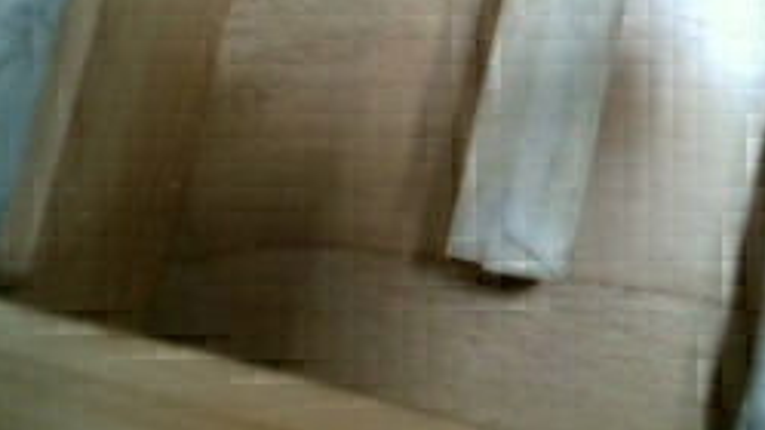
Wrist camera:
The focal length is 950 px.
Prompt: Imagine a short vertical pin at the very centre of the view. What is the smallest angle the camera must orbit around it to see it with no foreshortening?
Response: 83°

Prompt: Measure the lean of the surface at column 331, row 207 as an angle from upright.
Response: 87°

